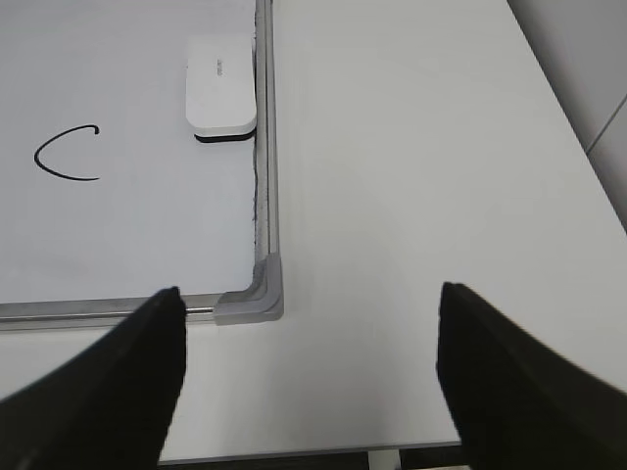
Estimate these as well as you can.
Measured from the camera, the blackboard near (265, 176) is 40.7 cm away.
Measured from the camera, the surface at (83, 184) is 40.3 cm away.
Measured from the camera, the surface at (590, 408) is 7.0 cm away.
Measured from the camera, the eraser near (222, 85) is 43.8 cm away.
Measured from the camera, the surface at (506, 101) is 49.4 cm away.
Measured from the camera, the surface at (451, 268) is 37.8 cm away.
